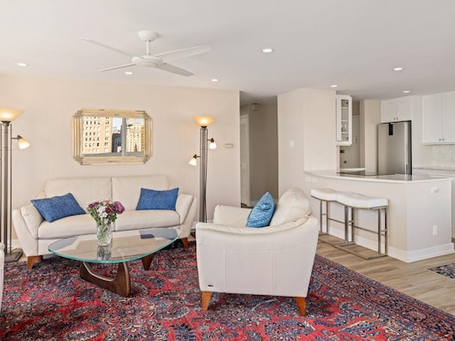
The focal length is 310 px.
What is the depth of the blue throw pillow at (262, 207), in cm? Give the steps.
Opposite edges: (268, 191), (252, 227)
True size ≈ 37.5 cm
Size in pixels = √((268 - 252)² + (227 - 191)²) = 39 px
Depth = focal length × true size / size in pixels = 310 × 37.5 / 39 = 298.1 cm
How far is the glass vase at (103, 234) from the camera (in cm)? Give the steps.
Opposite edges: (104, 224), (104, 246)
True size ≈ 21.0 cm
Size in pixels = 246 - 224 = 22 px
Depth = focal length × true size / size in pixels = 310 × 21.0 / 22 = 295.9 cm
